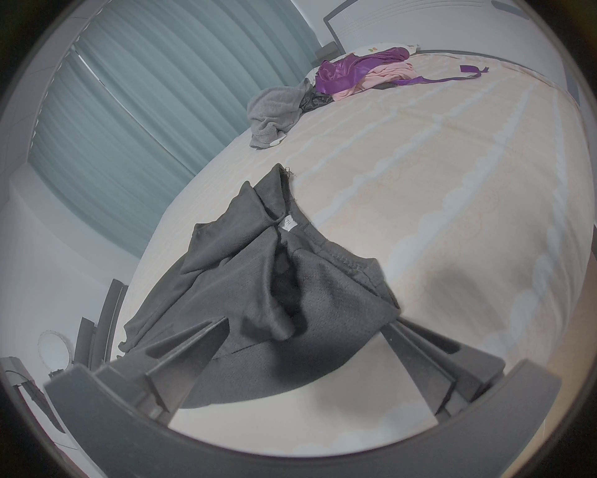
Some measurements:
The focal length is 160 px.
How far does the camera sit from the surface at (x=192, y=150)?
[A] 329 millimetres [B] 1211 millimetres [C] 631 millimetres
Answer:
B
What's the camera depth reading for the surface at (x=238, y=103)?
[A] 492 millimetres [B] 1074 millimetres [C] 2346 millimetres [D] 5124 millimetres
Answer:
B
Can you see whether the surface at (x=186, y=121) or the surface at (x=384, y=209) is farther from the camera?
[A] the surface at (x=186, y=121) [B] the surface at (x=384, y=209)
Answer:
A
